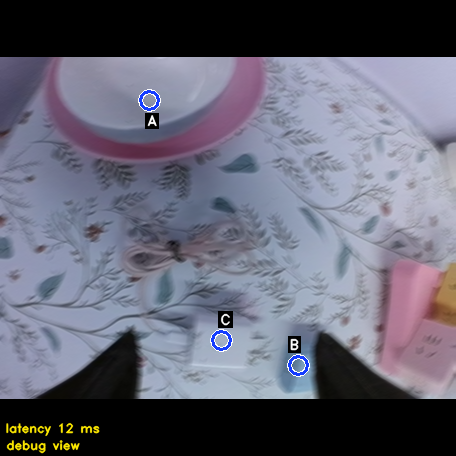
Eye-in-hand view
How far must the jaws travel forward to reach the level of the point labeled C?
42 mm

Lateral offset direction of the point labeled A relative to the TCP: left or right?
left

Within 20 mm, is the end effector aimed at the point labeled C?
no

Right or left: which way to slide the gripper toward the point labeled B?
right

